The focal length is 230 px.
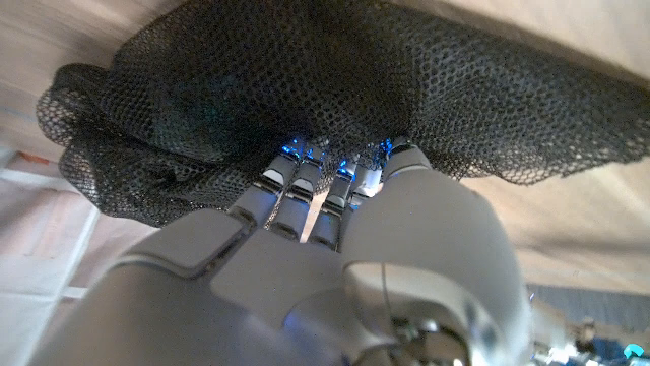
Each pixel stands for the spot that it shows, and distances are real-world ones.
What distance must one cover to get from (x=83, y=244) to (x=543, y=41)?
0.756 m

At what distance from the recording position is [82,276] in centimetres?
47.8

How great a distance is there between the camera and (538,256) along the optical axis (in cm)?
41.6

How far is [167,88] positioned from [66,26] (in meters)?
0.081

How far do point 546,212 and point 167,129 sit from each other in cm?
36.8

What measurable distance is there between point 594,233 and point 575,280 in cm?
38.0

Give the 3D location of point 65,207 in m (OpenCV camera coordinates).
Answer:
(-0.568, 0.034, 0.486)

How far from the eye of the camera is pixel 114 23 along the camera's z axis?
5.20 inches

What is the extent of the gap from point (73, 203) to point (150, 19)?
0.601 metres

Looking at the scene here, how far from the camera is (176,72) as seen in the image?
0.126 metres

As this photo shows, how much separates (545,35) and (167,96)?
0.632ft

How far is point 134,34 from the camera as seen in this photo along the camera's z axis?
0.426ft

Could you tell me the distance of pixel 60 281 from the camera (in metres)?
0.463

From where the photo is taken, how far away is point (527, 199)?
9.20 inches

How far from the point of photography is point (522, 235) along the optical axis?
330 mm

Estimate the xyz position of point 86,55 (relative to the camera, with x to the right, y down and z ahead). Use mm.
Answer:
(-170, -88, 158)

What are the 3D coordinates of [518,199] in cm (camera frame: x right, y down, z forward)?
(19.9, 0.9, 23.7)

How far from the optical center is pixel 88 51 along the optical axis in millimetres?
155
